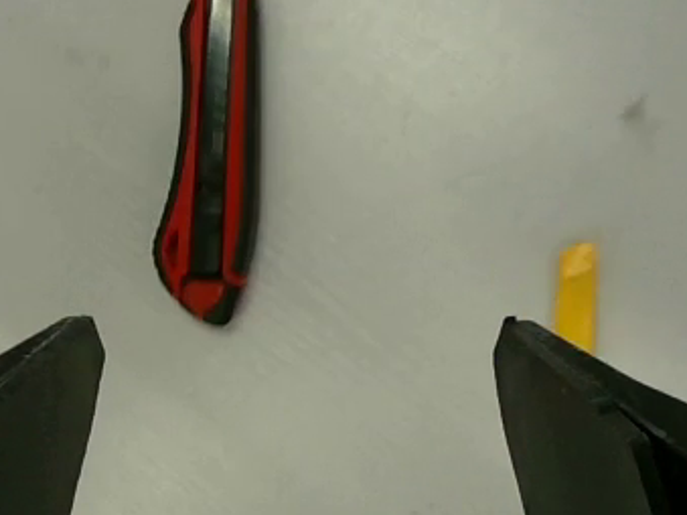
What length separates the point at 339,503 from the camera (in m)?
0.33

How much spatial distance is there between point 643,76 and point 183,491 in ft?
0.81

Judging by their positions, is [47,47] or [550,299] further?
[47,47]

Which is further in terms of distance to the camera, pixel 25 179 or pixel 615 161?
pixel 25 179

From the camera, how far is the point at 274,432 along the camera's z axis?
32.7cm

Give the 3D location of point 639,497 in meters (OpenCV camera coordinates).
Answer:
(0.031, 0.025, 0.088)

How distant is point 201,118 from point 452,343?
13.4 centimetres

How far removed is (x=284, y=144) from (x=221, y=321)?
7.6 centimetres

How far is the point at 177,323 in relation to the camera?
1.089ft

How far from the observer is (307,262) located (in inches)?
12.84

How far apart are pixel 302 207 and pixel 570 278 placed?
0.11 m

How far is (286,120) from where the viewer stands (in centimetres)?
32.7

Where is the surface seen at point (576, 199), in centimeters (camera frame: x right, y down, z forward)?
(9.0, -2.3, 31.5)

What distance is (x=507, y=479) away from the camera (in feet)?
1.04

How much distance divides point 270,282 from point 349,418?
63 mm

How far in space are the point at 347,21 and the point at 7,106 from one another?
154 millimetres

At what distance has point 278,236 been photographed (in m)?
0.33

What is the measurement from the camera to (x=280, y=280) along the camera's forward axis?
32.7cm

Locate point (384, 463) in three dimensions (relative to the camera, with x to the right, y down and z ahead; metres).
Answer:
(0.016, 0.081, 0.323)

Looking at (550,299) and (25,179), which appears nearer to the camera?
(550,299)

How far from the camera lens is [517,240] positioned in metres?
0.32
